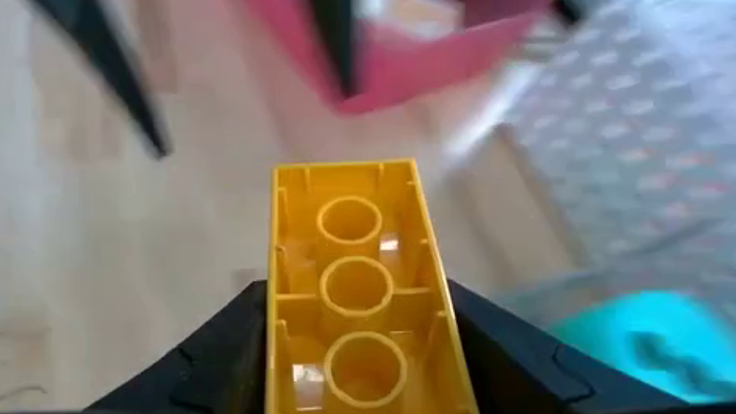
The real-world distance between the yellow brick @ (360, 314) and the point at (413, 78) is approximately 28.7cm.
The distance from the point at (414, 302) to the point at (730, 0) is 41.3cm.
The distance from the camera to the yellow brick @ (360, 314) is 8.9cm.
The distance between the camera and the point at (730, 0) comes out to 38.7cm.
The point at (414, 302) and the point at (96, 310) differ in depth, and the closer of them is the point at (414, 302).
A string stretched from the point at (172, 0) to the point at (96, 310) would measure 23.6cm.
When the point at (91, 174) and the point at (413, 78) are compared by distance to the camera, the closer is the point at (91, 174).
